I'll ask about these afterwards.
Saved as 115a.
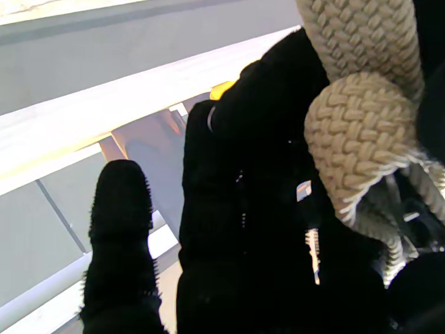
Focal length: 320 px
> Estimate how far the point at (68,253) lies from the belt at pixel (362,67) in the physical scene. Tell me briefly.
0.333 m
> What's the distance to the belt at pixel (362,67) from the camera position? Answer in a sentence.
That's 0.090 m.
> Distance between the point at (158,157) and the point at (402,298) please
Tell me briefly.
~0.339 m
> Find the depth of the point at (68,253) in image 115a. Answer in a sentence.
Its depth is about 0.341 m.
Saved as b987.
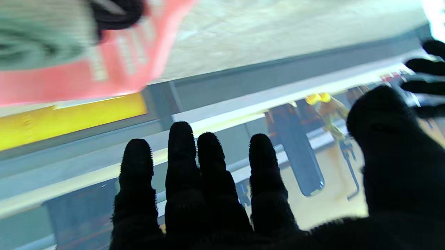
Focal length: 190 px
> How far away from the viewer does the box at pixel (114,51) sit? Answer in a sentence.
I'd say 0.174 m.
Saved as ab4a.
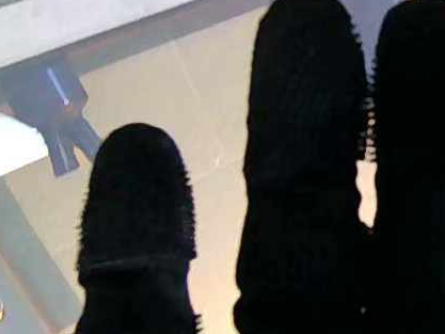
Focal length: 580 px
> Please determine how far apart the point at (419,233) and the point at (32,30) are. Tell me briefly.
Somewhere around 0.281 m.
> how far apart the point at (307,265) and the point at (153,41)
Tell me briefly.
About 0.277 m apart.
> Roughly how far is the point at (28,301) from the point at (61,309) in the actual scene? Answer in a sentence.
I get 0.017 m.
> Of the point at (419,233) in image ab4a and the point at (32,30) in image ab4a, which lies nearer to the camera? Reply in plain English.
The point at (419,233) in image ab4a, by the look of it.
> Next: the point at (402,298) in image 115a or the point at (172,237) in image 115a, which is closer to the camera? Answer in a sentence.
The point at (402,298) in image 115a is closer.
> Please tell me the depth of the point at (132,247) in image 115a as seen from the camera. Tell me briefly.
0.113 m.
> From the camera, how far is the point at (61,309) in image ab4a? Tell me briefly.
Around 0.353 m.
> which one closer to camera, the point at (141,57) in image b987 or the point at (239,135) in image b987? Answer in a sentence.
Pretty sure it's the point at (141,57) in image b987.
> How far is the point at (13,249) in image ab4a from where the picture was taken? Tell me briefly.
About 0.341 m from the camera.
